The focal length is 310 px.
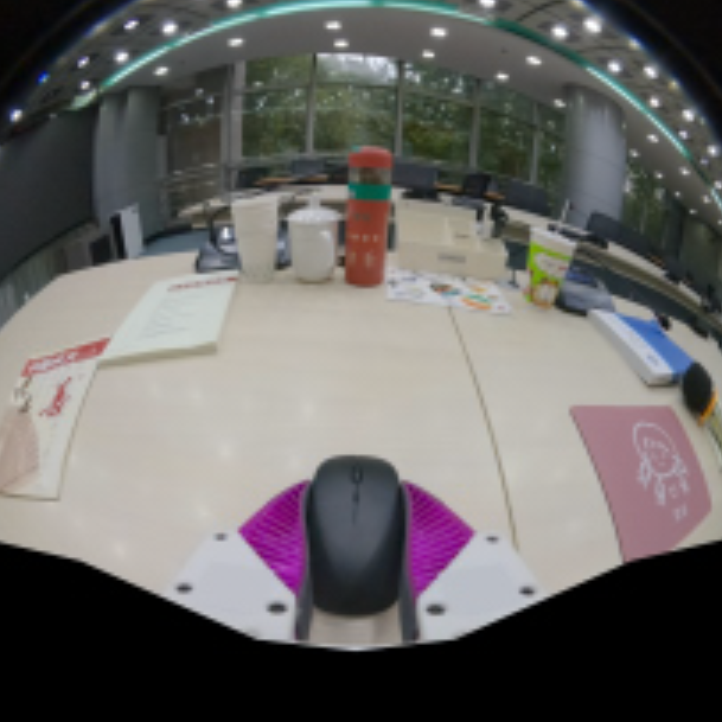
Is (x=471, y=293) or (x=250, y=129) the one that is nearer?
(x=471, y=293)

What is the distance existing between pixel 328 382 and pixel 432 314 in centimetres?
20.4

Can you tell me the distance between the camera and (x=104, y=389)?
0.27m

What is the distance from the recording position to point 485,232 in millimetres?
573

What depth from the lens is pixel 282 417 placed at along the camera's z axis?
10.34 inches

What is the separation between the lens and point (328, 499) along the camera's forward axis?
13.5cm

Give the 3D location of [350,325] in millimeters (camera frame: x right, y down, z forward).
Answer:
(-13, -46, 396)

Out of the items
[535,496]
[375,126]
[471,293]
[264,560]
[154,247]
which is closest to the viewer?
[264,560]

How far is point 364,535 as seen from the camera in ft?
0.40

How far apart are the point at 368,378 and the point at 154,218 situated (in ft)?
18.36

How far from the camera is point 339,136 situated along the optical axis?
156.85 inches

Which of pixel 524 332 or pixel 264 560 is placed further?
pixel 524 332

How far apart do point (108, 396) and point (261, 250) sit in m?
0.33

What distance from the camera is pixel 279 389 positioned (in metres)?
0.29

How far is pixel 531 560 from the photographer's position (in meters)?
0.16

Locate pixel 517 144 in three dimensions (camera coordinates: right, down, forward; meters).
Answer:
(2.750, -3.820, 3.875)

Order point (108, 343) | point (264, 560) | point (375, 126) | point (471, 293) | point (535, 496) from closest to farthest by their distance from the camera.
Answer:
point (264, 560), point (535, 496), point (108, 343), point (471, 293), point (375, 126)

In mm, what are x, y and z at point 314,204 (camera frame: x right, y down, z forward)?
(-73, -251, 450)

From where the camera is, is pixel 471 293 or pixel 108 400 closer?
pixel 108 400

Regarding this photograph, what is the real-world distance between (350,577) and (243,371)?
246mm

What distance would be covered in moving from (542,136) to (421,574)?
634.6 centimetres

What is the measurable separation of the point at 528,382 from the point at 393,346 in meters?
0.16

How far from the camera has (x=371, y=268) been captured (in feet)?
1.56
